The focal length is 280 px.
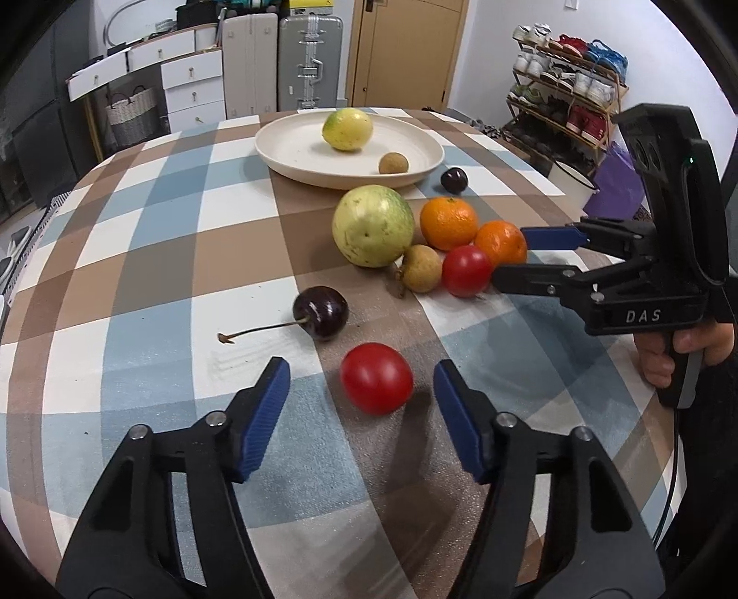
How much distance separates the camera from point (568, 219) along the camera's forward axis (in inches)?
10.65

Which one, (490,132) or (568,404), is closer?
(568,404)

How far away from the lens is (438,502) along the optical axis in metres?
0.096

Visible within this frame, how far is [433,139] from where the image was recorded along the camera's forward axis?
0.282 m

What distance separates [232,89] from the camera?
1164 millimetres

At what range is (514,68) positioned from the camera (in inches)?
44.77

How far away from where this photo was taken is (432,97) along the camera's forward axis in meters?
2.142

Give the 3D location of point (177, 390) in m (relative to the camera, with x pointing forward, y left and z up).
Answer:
(0.115, 0.093, -0.051)

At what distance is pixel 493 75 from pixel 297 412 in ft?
8.509

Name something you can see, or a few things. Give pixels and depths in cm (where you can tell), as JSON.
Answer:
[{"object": "red cherry tomato", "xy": [377, 385], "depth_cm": 10.6}, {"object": "shoe rack", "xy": [568, 88]}, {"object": "dark cherry", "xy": [322, 312], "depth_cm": 13.2}]

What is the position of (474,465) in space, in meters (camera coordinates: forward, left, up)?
(0.062, -0.031, -0.048)

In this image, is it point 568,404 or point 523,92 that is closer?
point 568,404

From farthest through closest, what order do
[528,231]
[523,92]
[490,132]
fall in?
[490,132] > [523,92] > [528,231]

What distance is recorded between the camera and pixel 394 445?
0.113 metres

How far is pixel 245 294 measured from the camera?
0.158 metres

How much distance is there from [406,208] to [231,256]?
117 millimetres

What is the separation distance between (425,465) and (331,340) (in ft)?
0.256

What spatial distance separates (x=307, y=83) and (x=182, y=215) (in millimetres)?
1547
